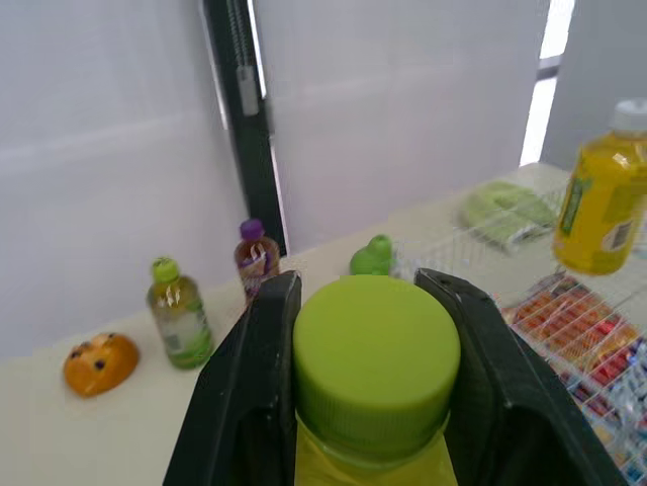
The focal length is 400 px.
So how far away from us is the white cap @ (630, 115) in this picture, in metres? ~0.290 metres
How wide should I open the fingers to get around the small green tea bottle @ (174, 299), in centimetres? ~5.7 centimetres
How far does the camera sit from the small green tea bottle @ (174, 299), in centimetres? ~47.3 centimetres
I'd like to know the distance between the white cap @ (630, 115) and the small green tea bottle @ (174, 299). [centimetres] ~47.1 centimetres
